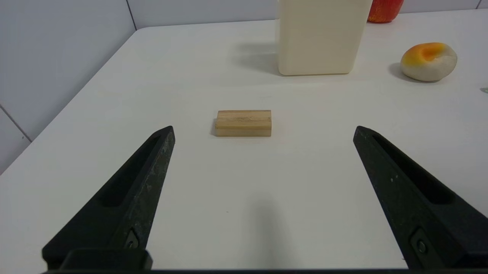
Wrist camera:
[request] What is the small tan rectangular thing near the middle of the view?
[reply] It looks like a small wooden block.
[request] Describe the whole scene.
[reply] A gripper with two black fingers is over a pale table, with a small tan block lying between and beyond the fingers. Farther back are a cream boxy object, part of something red, and a rounded yellow and orange item.
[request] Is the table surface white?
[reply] Yes, the table surface is white.
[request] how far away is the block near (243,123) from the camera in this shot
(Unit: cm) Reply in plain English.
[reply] Somewhere near 27.2 cm.
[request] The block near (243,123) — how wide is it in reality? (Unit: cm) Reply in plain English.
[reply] Around 3.1 cm across.
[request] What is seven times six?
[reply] Seven times six is forty-two.
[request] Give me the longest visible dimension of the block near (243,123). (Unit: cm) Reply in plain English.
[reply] Approximately 6.4 cm.
